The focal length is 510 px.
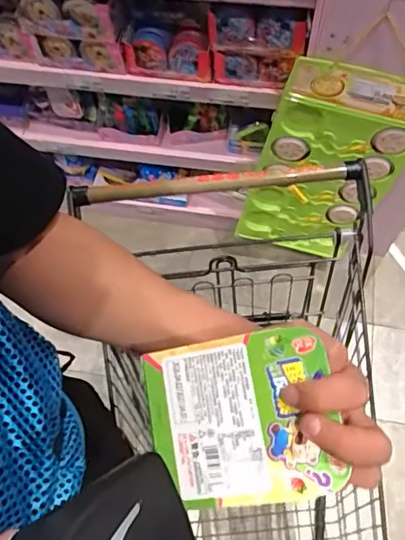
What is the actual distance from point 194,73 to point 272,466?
954mm

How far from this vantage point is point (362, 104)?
99.6cm

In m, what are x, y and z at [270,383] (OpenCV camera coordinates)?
(0.042, 0.069, 0.315)

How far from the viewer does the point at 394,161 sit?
1128 millimetres

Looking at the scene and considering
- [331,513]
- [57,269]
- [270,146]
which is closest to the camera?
[57,269]

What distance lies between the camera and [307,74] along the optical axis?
0.988 metres

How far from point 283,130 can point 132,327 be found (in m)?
0.849

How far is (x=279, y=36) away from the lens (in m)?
0.966

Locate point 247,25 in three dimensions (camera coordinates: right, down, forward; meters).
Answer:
(0.090, -0.487, 0.972)

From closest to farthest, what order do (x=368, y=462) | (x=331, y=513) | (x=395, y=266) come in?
(x=368, y=462) < (x=331, y=513) < (x=395, y=266)

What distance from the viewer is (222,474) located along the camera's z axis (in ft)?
1.052

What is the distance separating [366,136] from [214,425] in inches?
35.91

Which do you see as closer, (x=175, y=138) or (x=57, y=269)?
(x=57, y=269)

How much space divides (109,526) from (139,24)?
1.094m

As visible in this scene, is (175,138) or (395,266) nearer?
(175,138)

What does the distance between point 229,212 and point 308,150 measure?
0.474 metres

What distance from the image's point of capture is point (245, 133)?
4.227 feet

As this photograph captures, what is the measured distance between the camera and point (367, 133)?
1.062 meters

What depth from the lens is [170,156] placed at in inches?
54.11

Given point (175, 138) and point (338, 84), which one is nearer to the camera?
point (338, 84)

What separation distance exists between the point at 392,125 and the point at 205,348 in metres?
0.872

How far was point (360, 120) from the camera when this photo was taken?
103.3 centimetres

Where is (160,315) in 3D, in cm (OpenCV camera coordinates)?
(-3.3, 3.5, 40.7)
